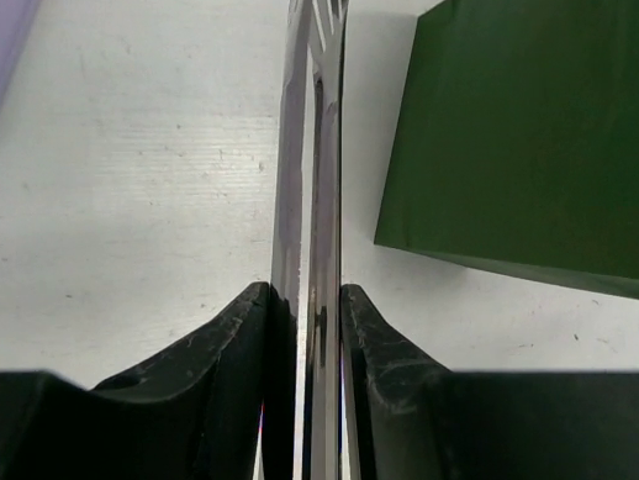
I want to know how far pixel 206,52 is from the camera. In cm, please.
36.8
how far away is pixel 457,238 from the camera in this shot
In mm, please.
321
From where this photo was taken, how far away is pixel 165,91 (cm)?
35.9
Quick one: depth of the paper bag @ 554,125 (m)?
0.257
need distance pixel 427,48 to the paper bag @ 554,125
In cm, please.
18.2
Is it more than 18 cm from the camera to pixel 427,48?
Yes.
